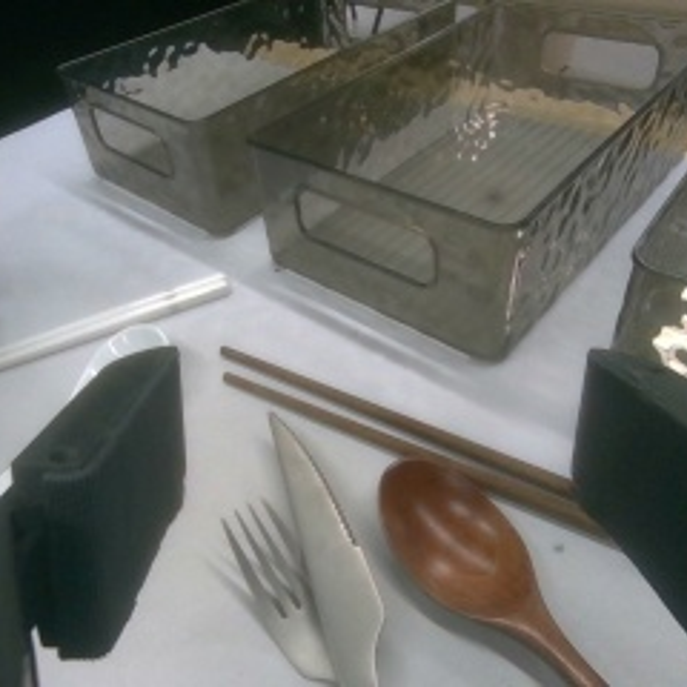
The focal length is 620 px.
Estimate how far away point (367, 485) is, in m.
0.250
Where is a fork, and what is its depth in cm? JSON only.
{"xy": [270, 571], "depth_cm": 22.6}
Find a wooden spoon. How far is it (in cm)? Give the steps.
Location: (468, 551)
Endpoints: (451, 611), (527, 550)
Size in pixels = √((527 − 451)² + (611 − 550)²) = 97 px
True size ≈ 3.3 cm
Distance from the camera = focal length × true size / size in pixels = 620 × 3.3 / 97 = 21.1 cm
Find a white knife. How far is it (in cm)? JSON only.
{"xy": [333, 559], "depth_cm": 21.3}
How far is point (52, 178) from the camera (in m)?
0.468
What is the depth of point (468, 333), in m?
0.286
